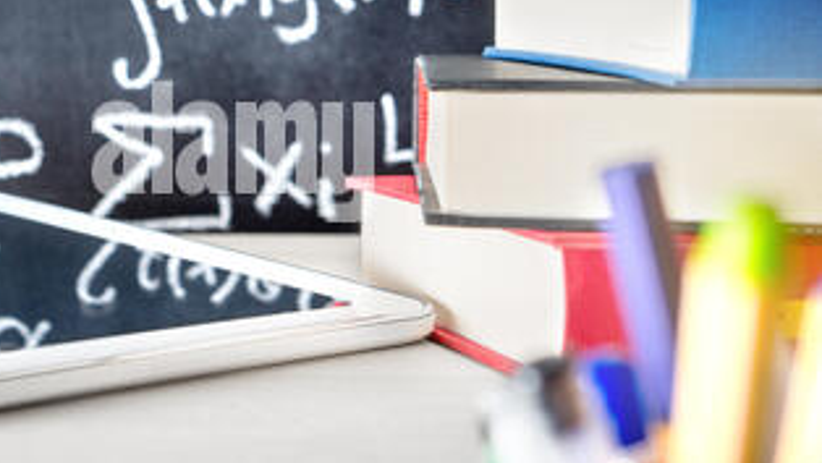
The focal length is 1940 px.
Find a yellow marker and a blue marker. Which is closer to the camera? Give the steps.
Yellow marker: pixel (723, 380), depth ≈ 34.4 cm
Blue marker: pixel (645, 281), depth ≈ 38.0 cm
Comparison: 34.4 < 38.0
Closer: yellow marker
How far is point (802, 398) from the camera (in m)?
0.364
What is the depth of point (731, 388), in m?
0.344
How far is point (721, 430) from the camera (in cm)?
34.8
